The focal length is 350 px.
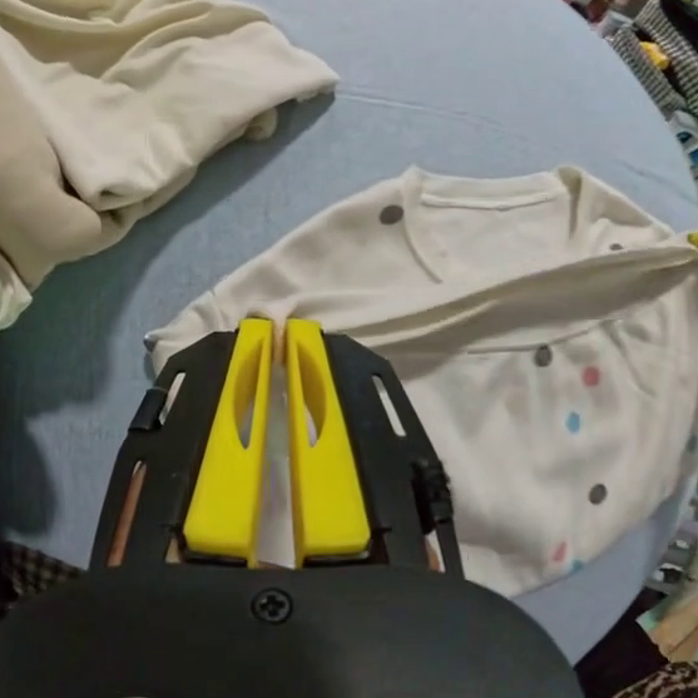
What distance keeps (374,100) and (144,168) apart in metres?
0.233

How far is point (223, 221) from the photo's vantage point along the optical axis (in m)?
0.265

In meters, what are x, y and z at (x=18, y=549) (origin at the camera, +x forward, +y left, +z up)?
(0.195, 0.286, -0.194)

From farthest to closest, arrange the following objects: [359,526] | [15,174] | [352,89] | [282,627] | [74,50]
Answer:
[352,89], [74,50], [15,174], [359,526], [282,627]

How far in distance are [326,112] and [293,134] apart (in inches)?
1.71

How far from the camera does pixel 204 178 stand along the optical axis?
0.263m

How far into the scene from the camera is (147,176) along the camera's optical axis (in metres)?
0.205

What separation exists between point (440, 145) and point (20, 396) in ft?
1.504

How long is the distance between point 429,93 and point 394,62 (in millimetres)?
54

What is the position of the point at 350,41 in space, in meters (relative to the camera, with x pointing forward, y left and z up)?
(0.306, -0.021, 0.337)

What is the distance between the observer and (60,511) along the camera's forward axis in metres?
0.218

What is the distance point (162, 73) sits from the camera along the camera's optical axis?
20.1cm

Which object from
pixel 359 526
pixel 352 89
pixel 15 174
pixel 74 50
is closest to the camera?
pixel 359 526

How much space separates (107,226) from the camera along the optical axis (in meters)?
0.188

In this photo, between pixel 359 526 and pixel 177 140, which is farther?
pixel 177 140

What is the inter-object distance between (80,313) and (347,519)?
28.2 centimetres

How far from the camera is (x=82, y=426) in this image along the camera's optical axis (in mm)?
229

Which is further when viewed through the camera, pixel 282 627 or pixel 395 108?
pixel 395 108

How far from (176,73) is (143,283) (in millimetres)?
179

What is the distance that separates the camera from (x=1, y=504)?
20.2 centimetres

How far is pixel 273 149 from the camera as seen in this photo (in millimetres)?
278

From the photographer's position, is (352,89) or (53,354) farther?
(352,89)

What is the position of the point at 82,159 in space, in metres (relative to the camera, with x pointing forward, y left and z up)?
(0.163, 0.166, 0.124)
